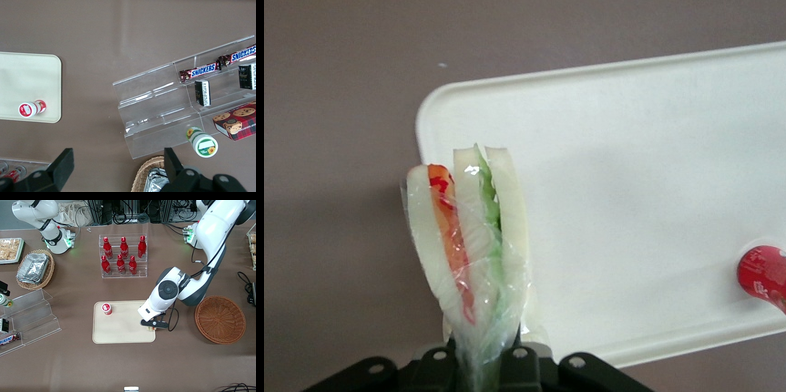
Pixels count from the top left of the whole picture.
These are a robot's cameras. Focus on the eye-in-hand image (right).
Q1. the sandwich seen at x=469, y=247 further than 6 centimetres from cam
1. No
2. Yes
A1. 2. Yes

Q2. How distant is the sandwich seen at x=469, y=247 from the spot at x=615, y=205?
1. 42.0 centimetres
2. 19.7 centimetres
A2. 2. 19.7 centimetres

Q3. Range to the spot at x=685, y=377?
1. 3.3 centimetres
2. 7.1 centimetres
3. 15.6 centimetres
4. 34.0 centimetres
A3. 4. 34.0 centimetres

